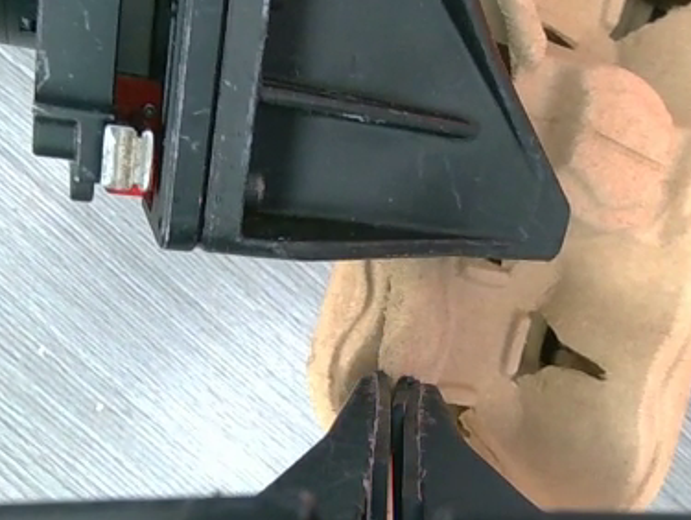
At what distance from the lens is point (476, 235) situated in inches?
5.61

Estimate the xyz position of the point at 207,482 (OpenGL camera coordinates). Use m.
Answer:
(-0.060, -0.098, -0.318)

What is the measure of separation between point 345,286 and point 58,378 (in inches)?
7.39

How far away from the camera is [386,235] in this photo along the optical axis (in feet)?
0.429

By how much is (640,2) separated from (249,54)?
6.35 inches

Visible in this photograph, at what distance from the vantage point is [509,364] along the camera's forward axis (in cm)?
19.7

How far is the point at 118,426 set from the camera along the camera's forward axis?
0.320m

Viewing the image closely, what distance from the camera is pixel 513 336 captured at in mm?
196

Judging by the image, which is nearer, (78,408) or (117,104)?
(117,104)

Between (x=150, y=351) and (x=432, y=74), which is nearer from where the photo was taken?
(x=432, y=74)

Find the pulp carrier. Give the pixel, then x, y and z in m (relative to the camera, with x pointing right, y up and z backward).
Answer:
(616,295), at (0.073, -0.010, -0.189)

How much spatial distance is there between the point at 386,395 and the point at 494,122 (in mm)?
55

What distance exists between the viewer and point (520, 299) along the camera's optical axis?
0.196 m

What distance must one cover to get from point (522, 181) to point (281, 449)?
0.208 meters

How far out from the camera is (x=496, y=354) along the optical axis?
195 millimetres

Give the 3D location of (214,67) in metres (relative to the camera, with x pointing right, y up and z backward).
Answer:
(-0.017, 0.026, -0.100)

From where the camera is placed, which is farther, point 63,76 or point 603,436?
point 603,436

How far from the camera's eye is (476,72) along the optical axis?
13.1 cm
